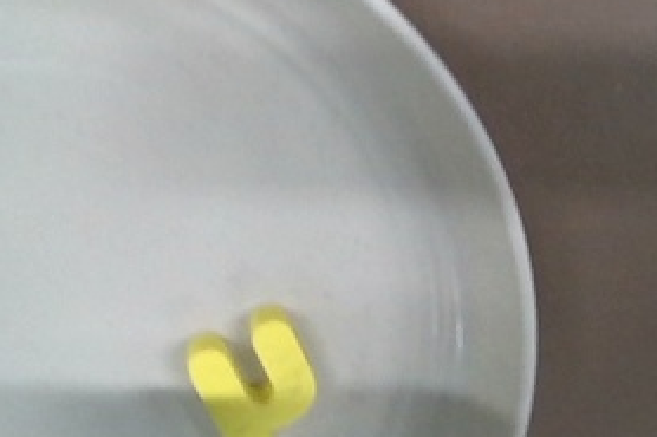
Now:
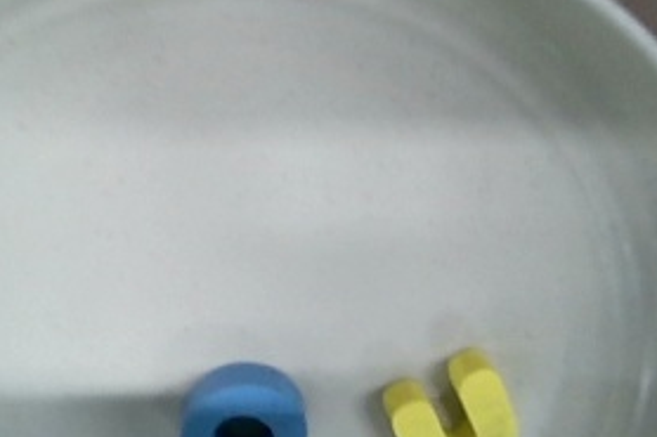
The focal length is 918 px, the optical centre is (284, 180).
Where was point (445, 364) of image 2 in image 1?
[245, 319]
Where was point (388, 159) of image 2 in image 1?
[177, 117]
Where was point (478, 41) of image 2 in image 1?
[245, 4]
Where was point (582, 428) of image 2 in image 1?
[381, 386]
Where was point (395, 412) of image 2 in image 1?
[191, 359]
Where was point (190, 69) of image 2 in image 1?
out of view
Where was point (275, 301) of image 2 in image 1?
[79, 252]
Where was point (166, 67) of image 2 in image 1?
out of view
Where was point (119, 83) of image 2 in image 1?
out of view
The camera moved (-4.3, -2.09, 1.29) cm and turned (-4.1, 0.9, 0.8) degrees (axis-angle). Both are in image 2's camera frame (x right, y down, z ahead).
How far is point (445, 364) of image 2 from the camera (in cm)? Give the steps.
In image 1: (245, 319)
Lens distortion: small
With the camera's turn undone = (245, 319) rotated by (4.1, -0.9, -0.8) degrees = (232, 253)
Disparity in x = 232 - 445 = -213 px
Pixels from centre = 232 - 284 = -52 px
Depth = (focal length * move right - pixels from centre * move ahead) / disparity = (918 * (-4.3) - (-52) * 1.29) / (-213) = (-3947.4 - (-67.08)) / (-213) = -3880.32 / (-213) = 18.2 cm
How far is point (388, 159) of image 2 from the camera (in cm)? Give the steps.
In image 1: (177, 117)
Lens distortion: small
With the camera's turn undone = (177, 117) rotated by (4.1, -0.9, -0.8) degrees = (160, 52)
Disparity in x = 160 - 388 = -228 px
Pixels from centre = 160 - 284 = -124 px
Depth = (focal length * move right - pixels from centre * move ahead) / disparity = (918 * (-4.3) - (-124) * 1.29) / (-228) = (-3947.4 - (-159.96)) / (-228) = -3787.44 / (-228) = 16.6 cm
